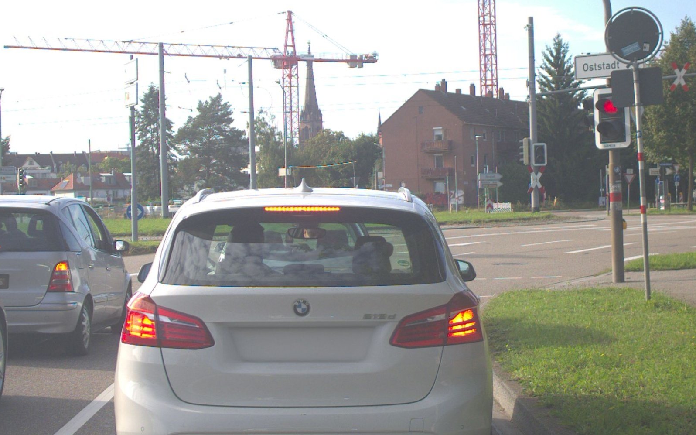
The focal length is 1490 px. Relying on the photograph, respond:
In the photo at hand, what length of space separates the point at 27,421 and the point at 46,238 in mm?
4244

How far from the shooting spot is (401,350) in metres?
6.50

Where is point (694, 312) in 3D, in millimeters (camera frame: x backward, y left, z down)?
(-16577, -3825, 1040)

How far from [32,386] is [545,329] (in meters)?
5.35

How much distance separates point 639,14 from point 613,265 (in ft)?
42.0

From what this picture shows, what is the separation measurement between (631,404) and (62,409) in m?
4.12

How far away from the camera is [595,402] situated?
388 inches

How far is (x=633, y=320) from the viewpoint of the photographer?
1578 centimetres

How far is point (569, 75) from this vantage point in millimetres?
24274

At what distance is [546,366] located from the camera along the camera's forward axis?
11.6m

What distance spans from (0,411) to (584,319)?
694 centimetres

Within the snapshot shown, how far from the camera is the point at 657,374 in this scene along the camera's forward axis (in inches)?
437

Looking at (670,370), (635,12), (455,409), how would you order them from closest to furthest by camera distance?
1. (455,409)
2. (670,370)
3. (635,12)

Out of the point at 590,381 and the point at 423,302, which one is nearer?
the point at 423,302

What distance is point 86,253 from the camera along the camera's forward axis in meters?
14.1

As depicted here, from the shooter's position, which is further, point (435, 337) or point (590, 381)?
point (590, 381)

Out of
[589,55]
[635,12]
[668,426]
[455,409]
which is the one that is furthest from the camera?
[589,55]

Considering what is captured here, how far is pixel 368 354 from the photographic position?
6.52 metres

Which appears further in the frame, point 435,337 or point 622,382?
point 622,382

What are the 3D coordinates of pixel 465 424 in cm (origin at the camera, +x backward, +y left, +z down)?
(-649, -51, 89)

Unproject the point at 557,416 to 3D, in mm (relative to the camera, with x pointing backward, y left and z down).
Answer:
(-9521, -1330, 1258)

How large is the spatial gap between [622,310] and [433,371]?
427 inches

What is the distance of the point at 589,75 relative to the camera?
24247 mm
